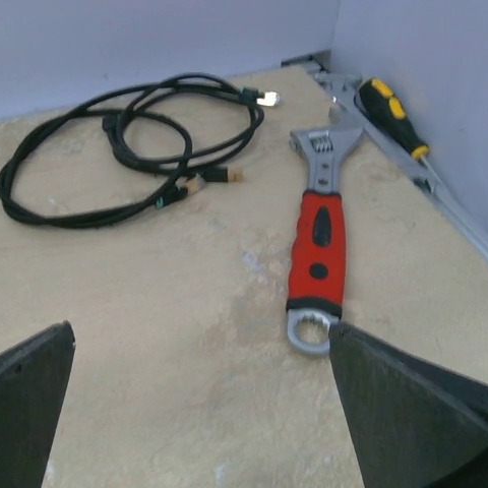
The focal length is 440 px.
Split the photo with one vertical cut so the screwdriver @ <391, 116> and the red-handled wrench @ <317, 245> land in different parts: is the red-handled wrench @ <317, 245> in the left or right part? left
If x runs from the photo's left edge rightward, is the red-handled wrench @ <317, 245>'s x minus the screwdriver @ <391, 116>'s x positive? no
